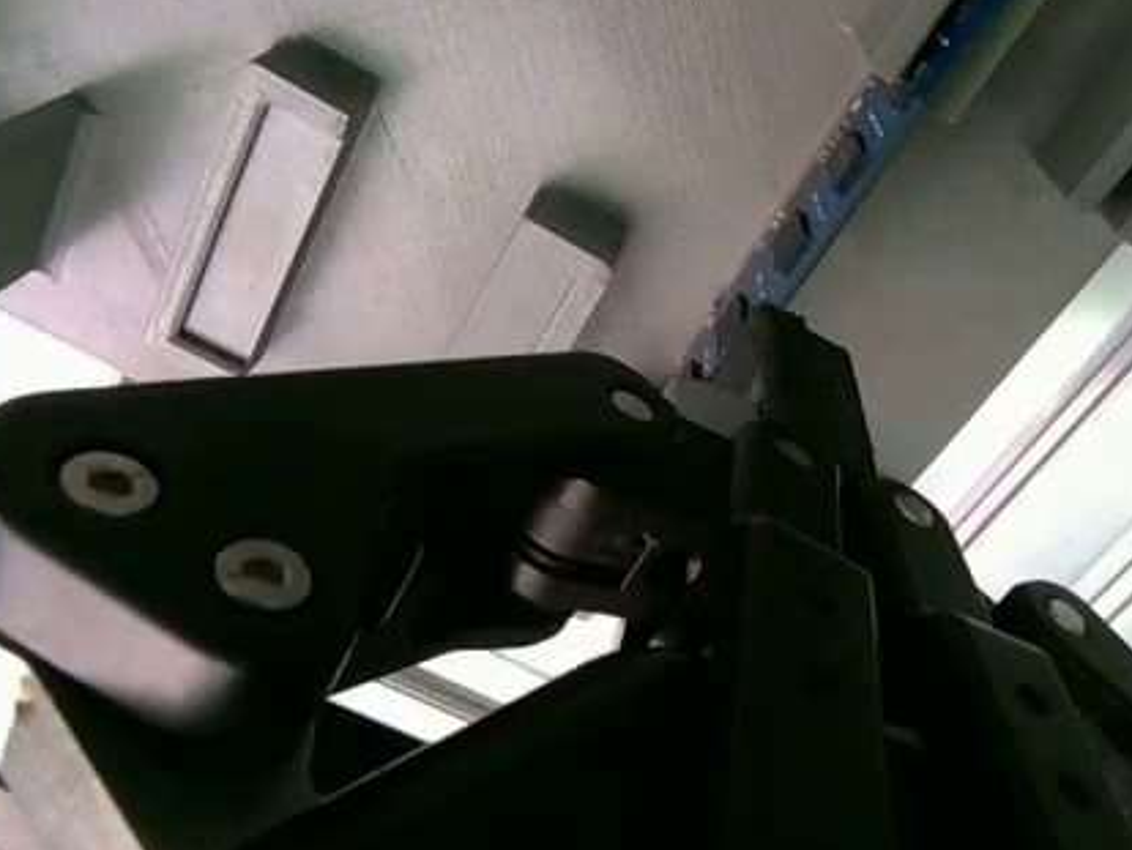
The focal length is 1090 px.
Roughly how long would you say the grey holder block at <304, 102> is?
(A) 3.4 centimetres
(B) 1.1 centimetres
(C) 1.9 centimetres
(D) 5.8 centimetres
(D)
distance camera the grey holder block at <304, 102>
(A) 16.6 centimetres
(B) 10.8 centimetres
(A)
